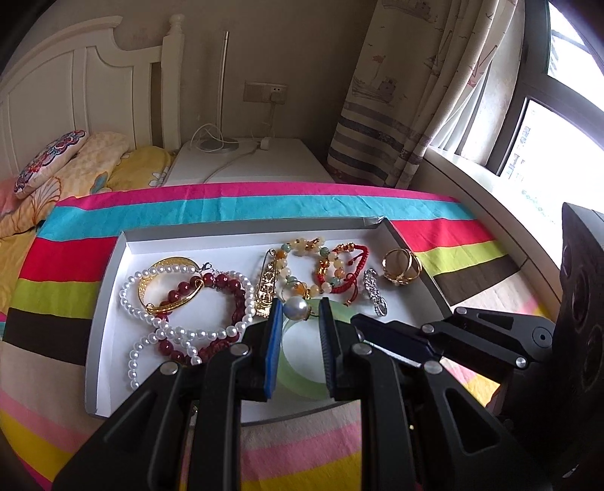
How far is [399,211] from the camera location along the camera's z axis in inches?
13.73

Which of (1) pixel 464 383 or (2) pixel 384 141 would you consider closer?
(1) pixel 464 383

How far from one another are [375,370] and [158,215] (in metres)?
0.281

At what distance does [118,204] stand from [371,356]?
34.5 centimetres

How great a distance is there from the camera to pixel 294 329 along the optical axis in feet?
0.575

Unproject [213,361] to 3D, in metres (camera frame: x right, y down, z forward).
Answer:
(-0.031, 0.040, 0.071)

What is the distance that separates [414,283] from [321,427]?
0.164m

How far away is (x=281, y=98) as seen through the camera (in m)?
0.817

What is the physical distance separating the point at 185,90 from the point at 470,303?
105.3 cm

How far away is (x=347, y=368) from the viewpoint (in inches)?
2.90

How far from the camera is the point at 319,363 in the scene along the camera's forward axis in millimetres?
159

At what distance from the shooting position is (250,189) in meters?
0.317

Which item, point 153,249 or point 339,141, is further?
point 339,141

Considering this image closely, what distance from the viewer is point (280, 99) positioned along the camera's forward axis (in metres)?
0.821

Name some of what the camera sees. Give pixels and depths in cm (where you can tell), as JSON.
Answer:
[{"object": "shallow grey cardboard tray", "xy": [99, 302]}, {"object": "white pearl earring", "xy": [295, 309], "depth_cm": 12.2}, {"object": "striped bed cover", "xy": [264, 204], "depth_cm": 29.6}]

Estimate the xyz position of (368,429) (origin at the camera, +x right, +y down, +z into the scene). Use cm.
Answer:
(1.8, 4.9, 4.7)

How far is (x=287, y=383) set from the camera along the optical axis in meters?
0.132

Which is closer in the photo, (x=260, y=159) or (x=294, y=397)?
(x=294, y=397)
